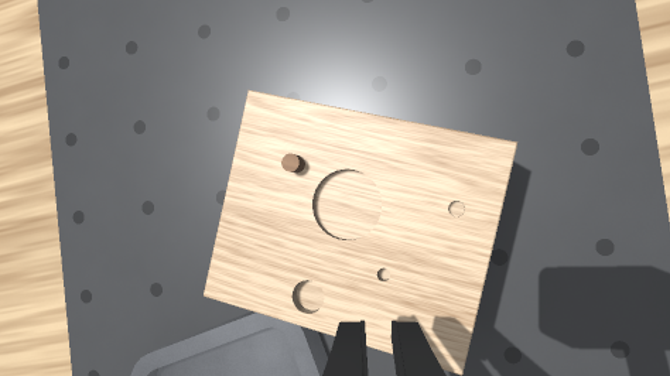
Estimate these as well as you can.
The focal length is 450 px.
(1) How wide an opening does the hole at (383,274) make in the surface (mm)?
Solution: 5
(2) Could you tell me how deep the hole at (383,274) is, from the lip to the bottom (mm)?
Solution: 5
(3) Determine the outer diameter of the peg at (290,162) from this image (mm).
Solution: 7
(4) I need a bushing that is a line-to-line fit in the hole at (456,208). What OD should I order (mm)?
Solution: 6
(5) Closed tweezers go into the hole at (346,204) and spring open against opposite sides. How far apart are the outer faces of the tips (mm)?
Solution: 29
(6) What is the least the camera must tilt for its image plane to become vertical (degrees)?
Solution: 76
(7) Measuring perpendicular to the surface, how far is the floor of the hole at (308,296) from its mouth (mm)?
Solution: 6
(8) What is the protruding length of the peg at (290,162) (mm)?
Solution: 8
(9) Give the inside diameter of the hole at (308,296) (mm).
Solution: 14
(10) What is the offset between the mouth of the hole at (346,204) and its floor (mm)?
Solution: 5
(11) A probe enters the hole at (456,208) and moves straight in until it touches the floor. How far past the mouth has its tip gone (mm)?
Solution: 3
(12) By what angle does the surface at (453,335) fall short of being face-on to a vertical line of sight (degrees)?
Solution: 0
